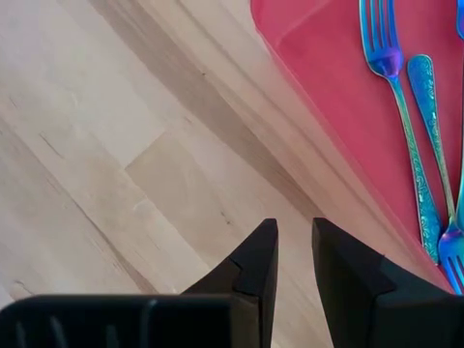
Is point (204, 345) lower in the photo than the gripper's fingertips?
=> Yes.
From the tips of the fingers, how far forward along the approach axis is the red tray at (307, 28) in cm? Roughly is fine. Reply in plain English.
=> About 15 cm.
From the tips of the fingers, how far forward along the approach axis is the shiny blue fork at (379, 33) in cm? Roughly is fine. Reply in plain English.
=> About 15 cm.
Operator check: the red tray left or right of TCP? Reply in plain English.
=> Looks like right.
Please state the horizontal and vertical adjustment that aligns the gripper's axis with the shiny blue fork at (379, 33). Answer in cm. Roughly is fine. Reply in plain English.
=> Move 7 cm to the right and 7 cm up.
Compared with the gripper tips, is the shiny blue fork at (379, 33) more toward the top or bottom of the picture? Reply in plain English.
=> The shiny blue fork at (379, 33) is closer to the top edge than the gripper tips.
